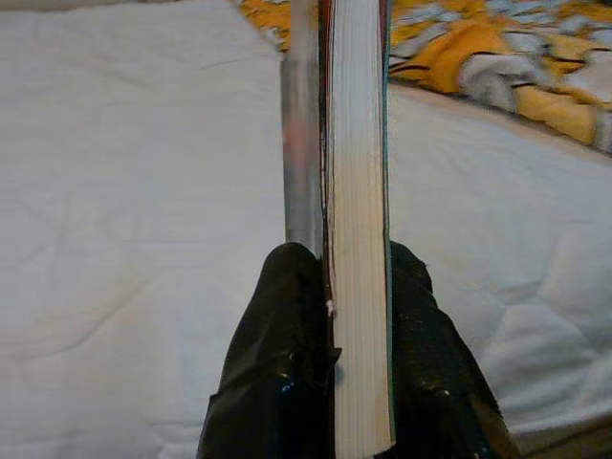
[INFO] viewer distance to pixel (555, 401): 348 millimeters
[INFO] 3D dist pixel (168, 407) to pixel (141, 326): 62 millimeters
[INFO] more remote of pixel (139, 98) and pixel (168, 407): pixel (139, 98)
[INFO] pixel (231, 105) depth from viewpoint: 562 millimeters
[INFO] pixel (141, 326) depth value: 288 millimeters
[INFO] depth at pixel (440, 118): 538 millimeters
[INFO] depth at pixel (535, 100): 498 millimeters
[INFO] Distance (pixel (535, 100), pixel (440, 118)): 116 millimeters
